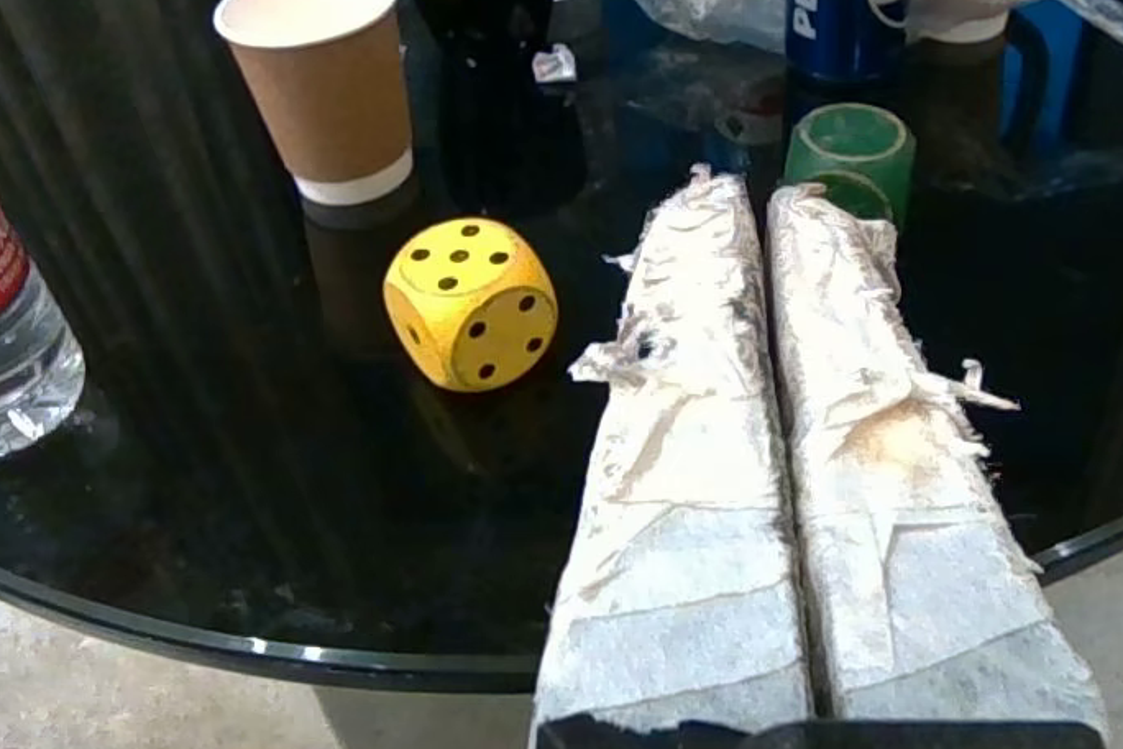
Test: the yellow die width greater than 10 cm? no
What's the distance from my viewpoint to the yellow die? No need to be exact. ~38 cm
